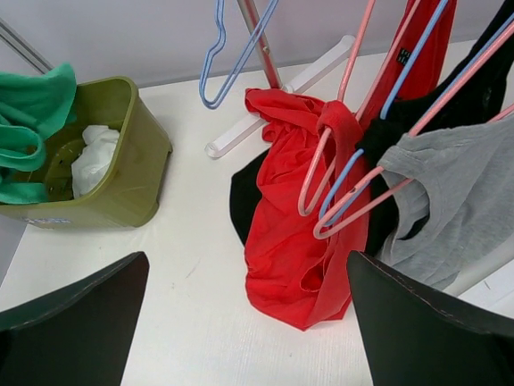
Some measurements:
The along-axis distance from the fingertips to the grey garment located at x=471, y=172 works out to 0.13 m.
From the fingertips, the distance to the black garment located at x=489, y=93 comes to 0.42 m.
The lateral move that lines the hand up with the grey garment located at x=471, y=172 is 0.19 m right.
